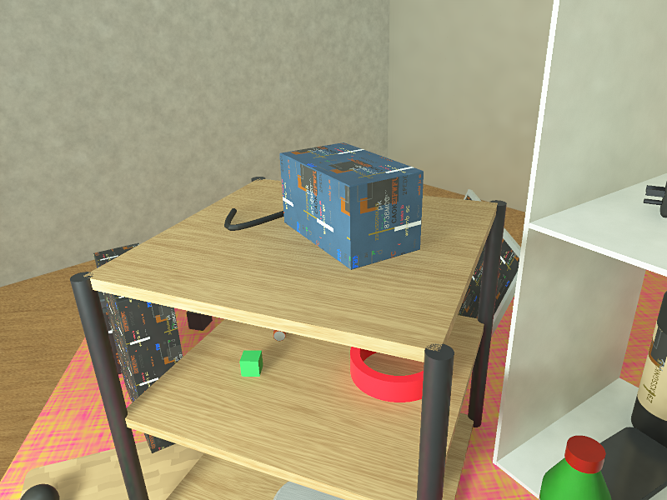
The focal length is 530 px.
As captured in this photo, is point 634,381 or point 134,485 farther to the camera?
point 634,381

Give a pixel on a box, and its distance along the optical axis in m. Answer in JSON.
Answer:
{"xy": [353, 202], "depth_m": 0.412}

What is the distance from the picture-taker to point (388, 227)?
0.440 m

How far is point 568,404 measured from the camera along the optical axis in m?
0.701

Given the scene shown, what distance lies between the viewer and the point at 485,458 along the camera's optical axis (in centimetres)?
64.9

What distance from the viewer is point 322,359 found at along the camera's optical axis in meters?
0.573

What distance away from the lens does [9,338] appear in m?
2.469

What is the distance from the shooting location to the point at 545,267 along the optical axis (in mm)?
552

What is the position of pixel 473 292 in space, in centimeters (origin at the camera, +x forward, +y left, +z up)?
(85.5, -22.7, -6.8)

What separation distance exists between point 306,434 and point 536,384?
310 millimetres

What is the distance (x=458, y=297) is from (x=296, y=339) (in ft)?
0.874

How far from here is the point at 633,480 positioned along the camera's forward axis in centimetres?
59.7

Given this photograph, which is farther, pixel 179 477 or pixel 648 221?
pixel 179 477

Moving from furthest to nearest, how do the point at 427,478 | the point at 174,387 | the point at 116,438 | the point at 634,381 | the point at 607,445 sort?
the point at 634,381 > the point at 607,445 > the point at 174,387 > the point at 116,438 > the point at 427,478

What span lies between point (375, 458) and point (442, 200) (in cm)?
28.4

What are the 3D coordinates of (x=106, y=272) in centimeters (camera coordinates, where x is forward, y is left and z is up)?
(44.5, 19.2, -1.9)

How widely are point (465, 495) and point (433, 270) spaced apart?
1.055ft

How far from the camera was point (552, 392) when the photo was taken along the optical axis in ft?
2.168

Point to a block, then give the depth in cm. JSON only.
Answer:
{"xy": [198, 321], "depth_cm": 92.1}
